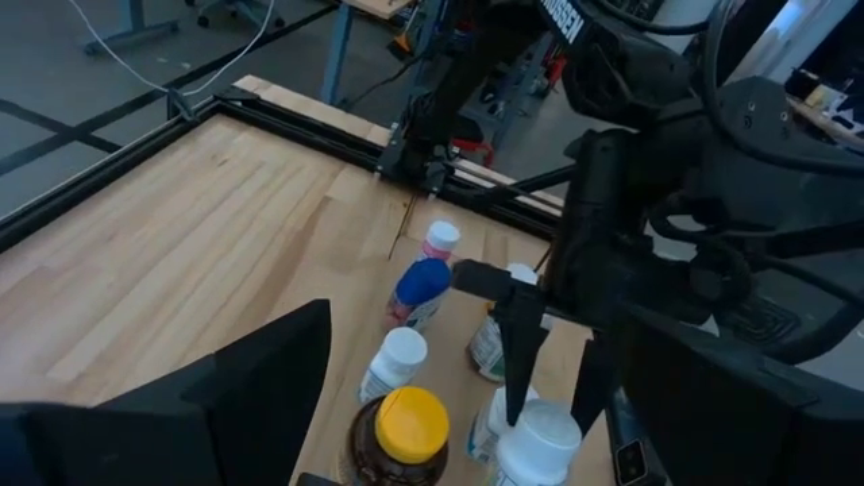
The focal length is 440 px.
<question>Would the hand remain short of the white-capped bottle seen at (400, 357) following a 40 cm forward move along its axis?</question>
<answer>No</answer>
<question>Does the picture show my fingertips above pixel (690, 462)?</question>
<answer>Yes</answer>
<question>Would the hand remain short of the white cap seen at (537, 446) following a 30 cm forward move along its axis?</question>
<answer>No</answer>
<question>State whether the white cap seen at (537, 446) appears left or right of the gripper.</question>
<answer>right</answer>
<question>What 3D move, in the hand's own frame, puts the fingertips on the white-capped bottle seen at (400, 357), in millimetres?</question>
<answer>41 left / 164 down / 228 forward</answer>
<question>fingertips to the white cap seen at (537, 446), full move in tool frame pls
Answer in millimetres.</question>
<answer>56 right / 162 down / 125 forward</answer>
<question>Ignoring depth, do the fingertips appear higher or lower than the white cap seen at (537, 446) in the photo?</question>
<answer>Higher</answer>
